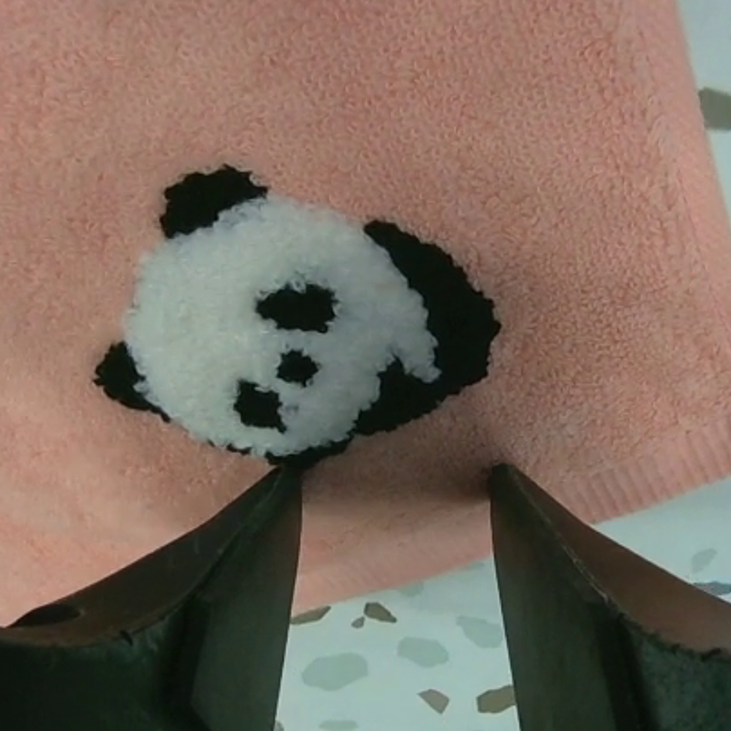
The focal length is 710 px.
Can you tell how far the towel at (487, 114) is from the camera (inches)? It's roughly 4.1 inches from the lens.
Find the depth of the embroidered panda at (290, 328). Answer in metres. Around 0.127 metres.
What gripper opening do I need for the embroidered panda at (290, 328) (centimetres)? Around 6.0 centimetres across.
